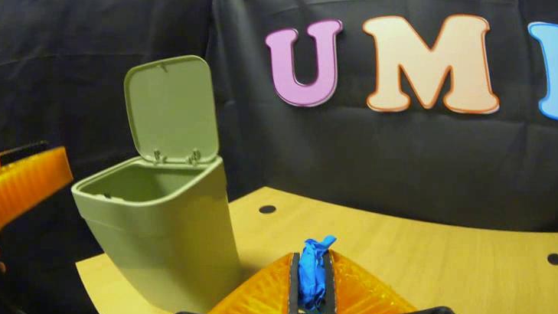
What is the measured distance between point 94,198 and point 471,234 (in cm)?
73.5

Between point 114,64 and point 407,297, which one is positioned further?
point 114,64

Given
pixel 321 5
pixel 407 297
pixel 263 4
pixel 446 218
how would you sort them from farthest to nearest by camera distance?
pixel 263 4
pixel 321 5
pixel 446 218
pixel 407 297

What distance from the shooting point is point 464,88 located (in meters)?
0.460

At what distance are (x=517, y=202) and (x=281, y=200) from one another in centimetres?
69.9

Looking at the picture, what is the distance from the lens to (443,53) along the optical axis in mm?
471

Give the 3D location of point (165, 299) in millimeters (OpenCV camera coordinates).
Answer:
(-184, 245, 301)

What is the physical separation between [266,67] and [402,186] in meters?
0.622

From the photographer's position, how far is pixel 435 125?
53.2 cm

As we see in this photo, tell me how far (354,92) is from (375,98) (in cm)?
6.3

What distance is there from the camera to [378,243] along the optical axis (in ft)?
1.670

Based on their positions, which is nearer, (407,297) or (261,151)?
(407,297)

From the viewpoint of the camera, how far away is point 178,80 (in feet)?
1.110

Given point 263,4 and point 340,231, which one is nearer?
point 340,231

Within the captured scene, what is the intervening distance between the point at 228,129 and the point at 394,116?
26.66 inches

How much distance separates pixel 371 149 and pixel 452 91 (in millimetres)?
285

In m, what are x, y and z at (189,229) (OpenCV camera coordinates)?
(-0.104, 0.092, 0.265)

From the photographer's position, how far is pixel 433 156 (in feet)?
1.806

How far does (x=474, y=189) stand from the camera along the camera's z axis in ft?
1.615

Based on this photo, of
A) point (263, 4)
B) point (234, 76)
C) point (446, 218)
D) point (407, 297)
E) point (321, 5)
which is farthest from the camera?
point (234, 76)

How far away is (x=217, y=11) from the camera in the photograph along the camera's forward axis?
97.6 centimetres

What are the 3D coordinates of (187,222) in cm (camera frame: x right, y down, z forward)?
(-10.4, 8.1, 26.1)

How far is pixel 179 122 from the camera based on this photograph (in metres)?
0.372
